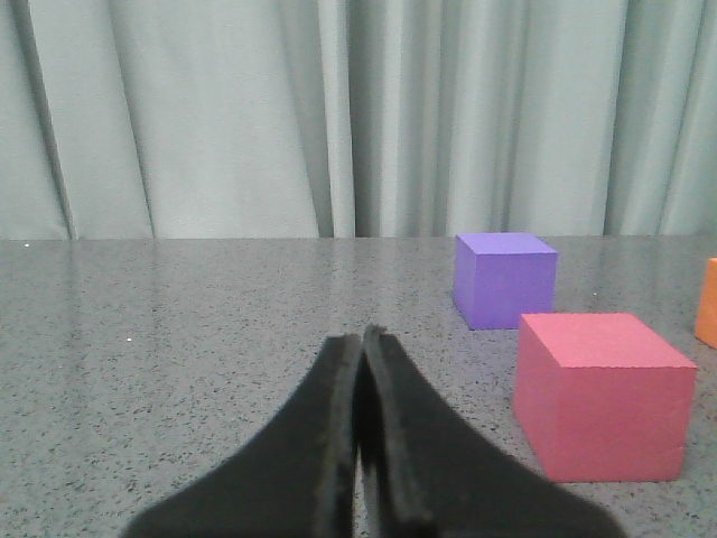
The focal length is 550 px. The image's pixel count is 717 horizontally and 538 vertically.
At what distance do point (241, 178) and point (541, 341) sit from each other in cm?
46.0

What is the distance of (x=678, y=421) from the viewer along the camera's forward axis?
0.801 feet

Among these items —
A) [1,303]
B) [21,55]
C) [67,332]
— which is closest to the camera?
[67,332]

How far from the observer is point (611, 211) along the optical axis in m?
0.698

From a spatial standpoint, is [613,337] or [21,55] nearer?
[613,337]

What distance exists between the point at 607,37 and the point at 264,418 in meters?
0.557

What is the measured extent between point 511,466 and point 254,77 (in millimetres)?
596

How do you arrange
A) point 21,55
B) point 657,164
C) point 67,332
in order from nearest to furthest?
1. point 67,332
2. point 21,55
3. point 657,164

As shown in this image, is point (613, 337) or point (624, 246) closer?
point (613, 337)

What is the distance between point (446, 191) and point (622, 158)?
21.9 cm

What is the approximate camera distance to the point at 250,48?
59.9 centimetres

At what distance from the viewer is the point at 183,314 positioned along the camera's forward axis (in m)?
0.438

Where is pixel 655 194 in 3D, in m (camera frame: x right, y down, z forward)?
(0.362, -0.061, 0.677)

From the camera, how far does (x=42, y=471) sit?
25.9 cm

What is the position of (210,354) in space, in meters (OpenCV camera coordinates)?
(-0.101, 0.075, 0.372)

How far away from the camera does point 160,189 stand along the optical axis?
25.53 inches

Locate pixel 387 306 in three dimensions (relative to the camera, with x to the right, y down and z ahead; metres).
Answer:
(0.023, 0.052, 0.454)

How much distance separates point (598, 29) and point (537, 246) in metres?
0.337

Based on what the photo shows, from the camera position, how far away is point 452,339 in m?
0.395

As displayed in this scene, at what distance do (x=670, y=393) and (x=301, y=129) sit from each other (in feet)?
1.595

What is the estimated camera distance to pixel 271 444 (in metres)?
0.072

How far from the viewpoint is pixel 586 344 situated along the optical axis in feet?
0.843

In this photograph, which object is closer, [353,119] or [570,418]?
[570,418]
